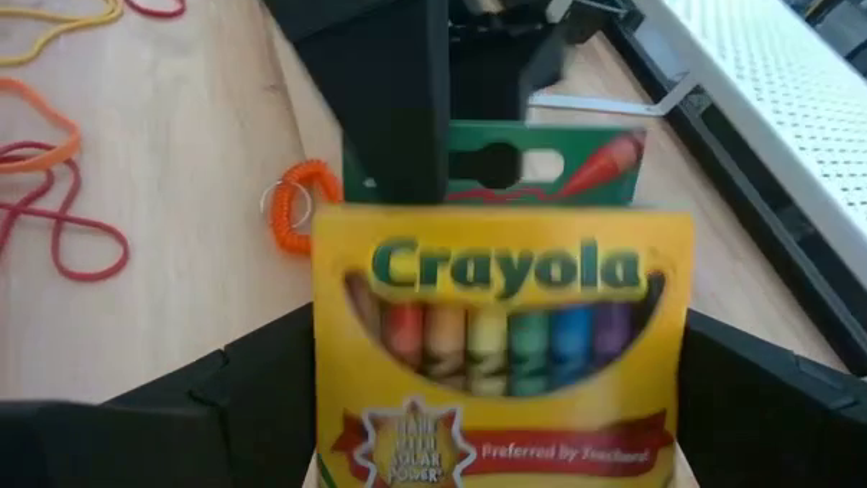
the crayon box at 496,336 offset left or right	0.3 cm left.
